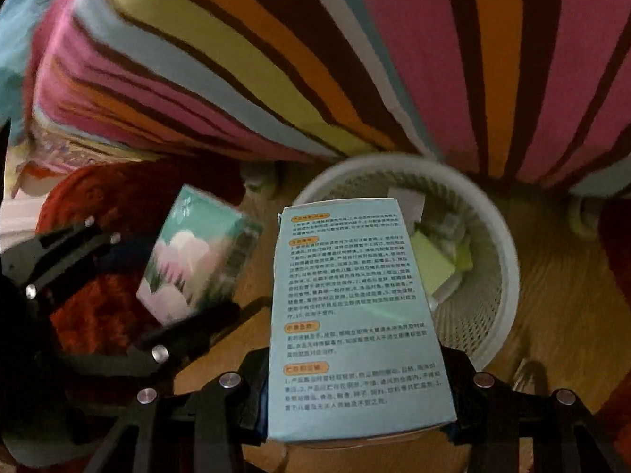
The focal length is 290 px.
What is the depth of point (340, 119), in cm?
15.0
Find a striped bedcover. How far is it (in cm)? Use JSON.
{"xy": [399, 45], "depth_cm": 7.8}
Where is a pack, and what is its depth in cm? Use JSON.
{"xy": [196, 257], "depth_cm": 12.7}
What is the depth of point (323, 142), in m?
0.191
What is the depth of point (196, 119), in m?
0.162
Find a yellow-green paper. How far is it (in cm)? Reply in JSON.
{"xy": [437, 262], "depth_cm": 36.2}
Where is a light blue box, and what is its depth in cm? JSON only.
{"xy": [352, 313], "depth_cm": 8.9}
